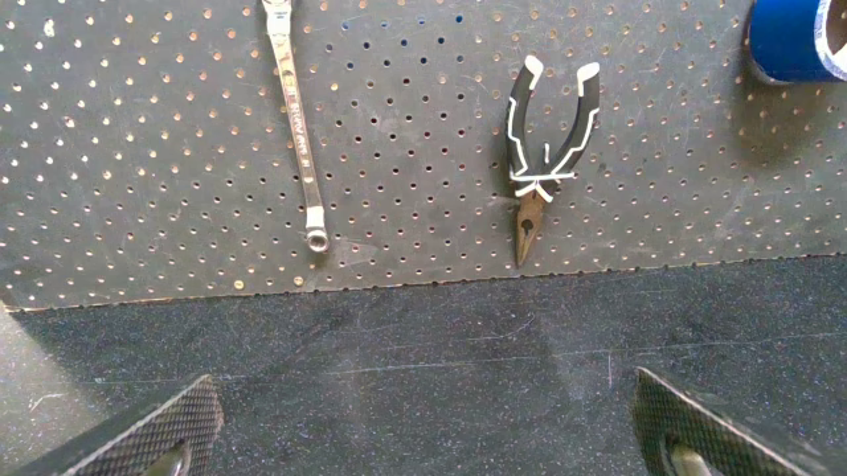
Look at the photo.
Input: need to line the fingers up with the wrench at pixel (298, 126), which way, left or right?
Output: Left.
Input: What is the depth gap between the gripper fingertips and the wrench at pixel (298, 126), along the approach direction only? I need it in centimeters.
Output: 23.6 centimeters.
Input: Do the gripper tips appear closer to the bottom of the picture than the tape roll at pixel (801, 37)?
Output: Yes.
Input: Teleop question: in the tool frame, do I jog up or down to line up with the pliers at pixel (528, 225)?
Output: Down.
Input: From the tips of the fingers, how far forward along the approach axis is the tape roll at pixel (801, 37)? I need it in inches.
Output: 9.7 inches.
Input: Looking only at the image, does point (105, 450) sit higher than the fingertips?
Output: No.
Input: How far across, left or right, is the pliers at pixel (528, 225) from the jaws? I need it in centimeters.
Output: 7.7 centimeters to the right.
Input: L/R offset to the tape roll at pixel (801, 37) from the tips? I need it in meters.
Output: 0.231 meters to the right.
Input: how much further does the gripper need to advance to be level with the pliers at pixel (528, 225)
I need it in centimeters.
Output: 25.3 centimeters.
